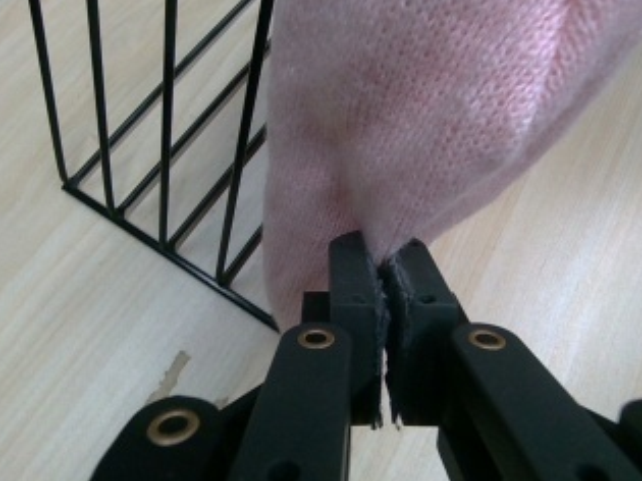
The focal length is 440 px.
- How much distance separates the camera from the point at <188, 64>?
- About 255 millimetres
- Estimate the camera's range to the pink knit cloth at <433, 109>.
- About 97 millimetres
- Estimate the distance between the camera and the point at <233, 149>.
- About 238 millimetres
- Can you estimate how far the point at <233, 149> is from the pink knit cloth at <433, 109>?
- About 159 millimetres
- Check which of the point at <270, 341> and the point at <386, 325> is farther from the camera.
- The point at <270, 341>
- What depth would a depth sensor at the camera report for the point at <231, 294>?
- About 208 millimetres
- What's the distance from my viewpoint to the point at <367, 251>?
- About 104 millimetres
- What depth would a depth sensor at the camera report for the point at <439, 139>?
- About 100 millimetres
